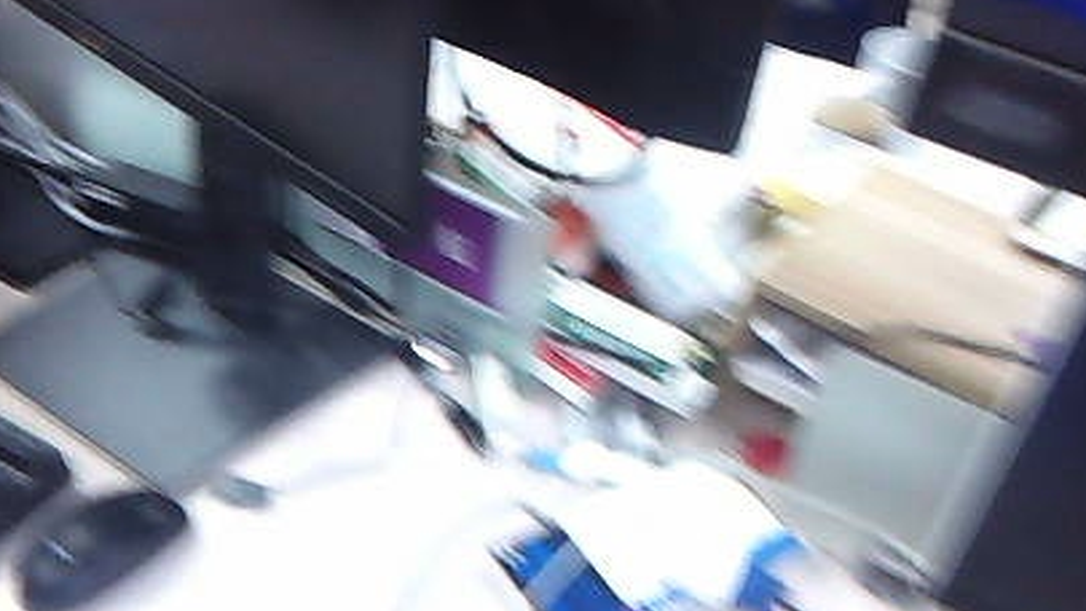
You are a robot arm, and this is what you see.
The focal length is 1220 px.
What's the camera's distance to the mouse at (x=103, y=542)?
About 73.9 cm.
How long is the mouse at (x=103, y=542), as best you can tell?
About 10.4 cm.
